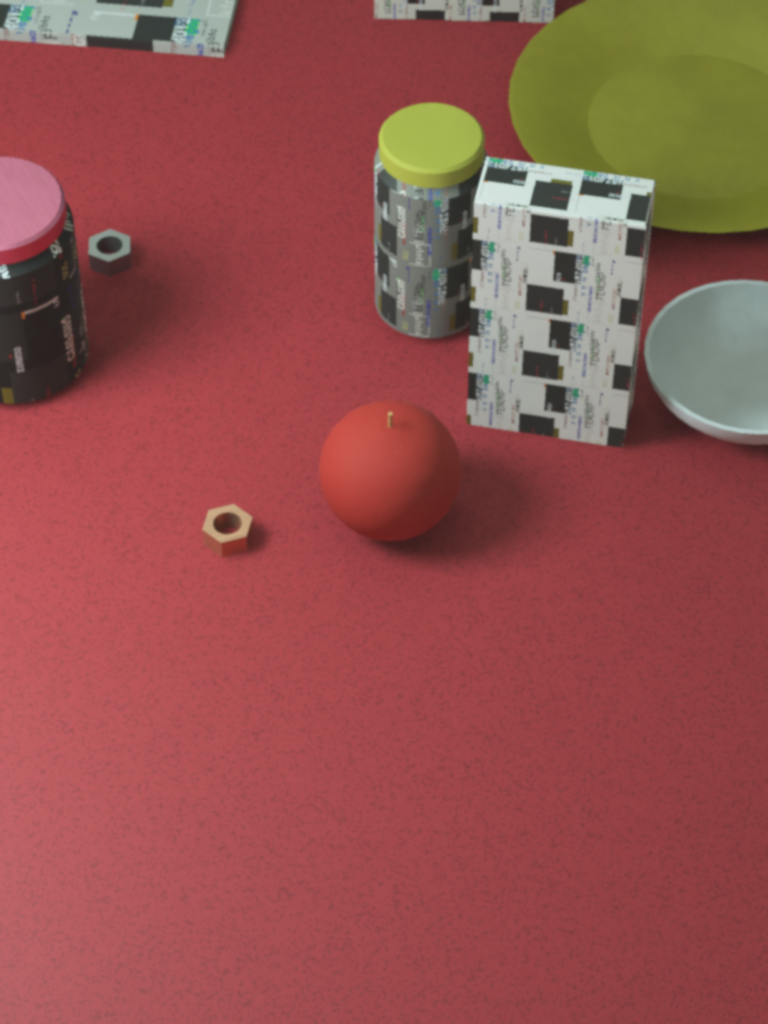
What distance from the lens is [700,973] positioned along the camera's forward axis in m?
1.322

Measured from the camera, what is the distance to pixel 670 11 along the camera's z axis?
1.795 m

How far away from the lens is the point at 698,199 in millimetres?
1688

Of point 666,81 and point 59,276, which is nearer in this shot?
point 59,276

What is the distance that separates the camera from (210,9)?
5.928ft

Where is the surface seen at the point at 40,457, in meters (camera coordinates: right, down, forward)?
(-0.202, -0.032, 1.549)

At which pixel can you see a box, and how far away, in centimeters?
(557, 300), 147.4 centimeters

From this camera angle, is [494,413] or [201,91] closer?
[494,413]

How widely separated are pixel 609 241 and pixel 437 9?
1.416ft

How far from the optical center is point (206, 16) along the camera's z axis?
1802 mm

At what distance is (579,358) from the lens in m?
1.505

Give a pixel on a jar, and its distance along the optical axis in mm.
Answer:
(426, 218), 1531 mm

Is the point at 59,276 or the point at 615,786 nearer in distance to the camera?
the point at 615,786

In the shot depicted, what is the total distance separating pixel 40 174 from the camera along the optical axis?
1519 millimetres

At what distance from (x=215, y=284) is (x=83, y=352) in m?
0.108

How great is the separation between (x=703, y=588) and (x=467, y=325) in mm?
239

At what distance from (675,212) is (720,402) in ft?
0.517

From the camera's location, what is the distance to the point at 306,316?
5.334 ft

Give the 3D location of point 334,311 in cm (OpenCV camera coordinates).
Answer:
(-3.1, -12.4, 162.9)
